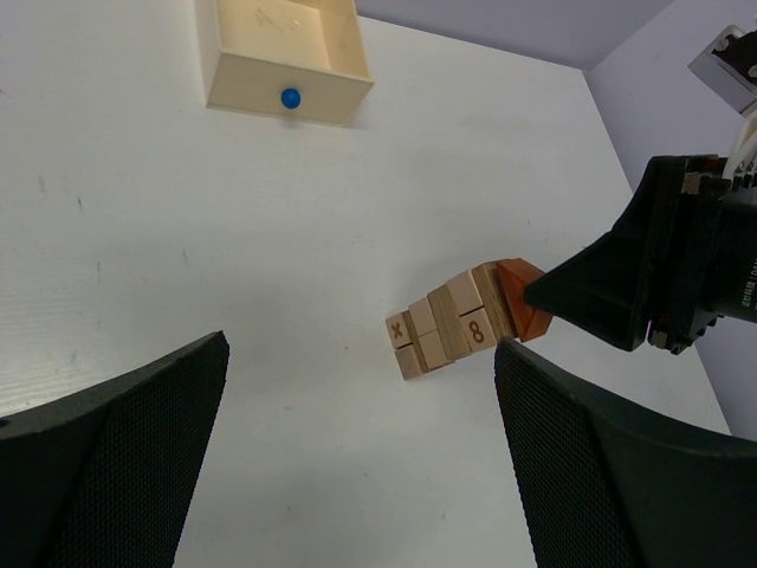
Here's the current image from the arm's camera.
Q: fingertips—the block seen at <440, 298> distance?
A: 24.5 cm from the fingertips.
